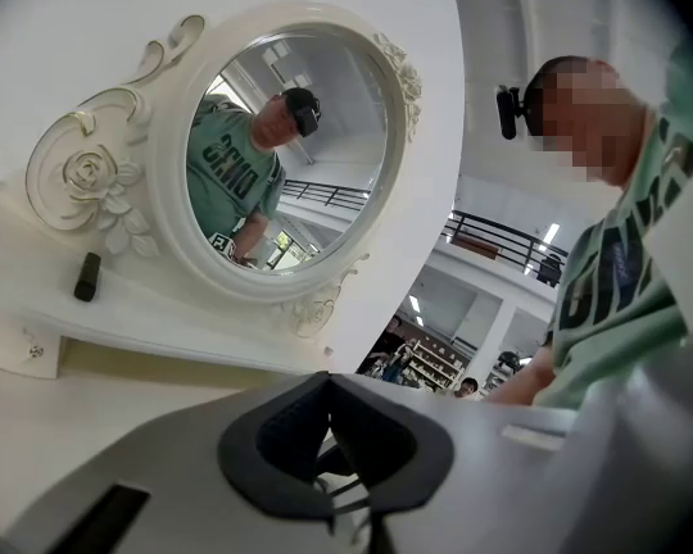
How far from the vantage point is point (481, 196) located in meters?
3.889

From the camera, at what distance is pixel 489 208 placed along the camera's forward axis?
152.13 inches

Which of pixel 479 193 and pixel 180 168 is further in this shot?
pixel 479 193

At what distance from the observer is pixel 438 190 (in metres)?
0.903

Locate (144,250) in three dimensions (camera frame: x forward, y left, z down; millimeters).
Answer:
(176, 265, -36)

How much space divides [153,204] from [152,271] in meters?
0.096

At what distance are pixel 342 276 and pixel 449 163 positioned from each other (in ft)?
3.024

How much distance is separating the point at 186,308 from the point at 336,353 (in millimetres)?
574

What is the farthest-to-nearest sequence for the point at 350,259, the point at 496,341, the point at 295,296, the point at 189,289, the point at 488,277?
the point at 488,277
the point at 496,341
the point at 350,259
the point at 295,296
the point at 189,289

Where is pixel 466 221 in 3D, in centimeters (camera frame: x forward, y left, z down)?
(343.0, -232.9, -106.7)

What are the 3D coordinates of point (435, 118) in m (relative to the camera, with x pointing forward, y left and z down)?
(0.601, -0.358, -0.605)

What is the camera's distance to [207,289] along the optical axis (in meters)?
0.264

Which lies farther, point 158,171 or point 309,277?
point 309,277

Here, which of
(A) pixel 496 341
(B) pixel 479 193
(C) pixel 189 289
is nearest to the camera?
(C) pixel 189 289

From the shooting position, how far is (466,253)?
2921 millimetres

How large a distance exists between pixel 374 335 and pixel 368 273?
1.657 feet

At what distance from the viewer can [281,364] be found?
0.314m

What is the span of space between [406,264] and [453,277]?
8.291 ft

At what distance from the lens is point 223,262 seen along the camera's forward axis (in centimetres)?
26.8

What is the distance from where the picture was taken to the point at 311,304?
0.485 metres

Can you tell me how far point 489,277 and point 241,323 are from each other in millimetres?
3333

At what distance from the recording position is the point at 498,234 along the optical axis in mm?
3143

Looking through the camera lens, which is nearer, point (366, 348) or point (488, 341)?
point (366, 348)
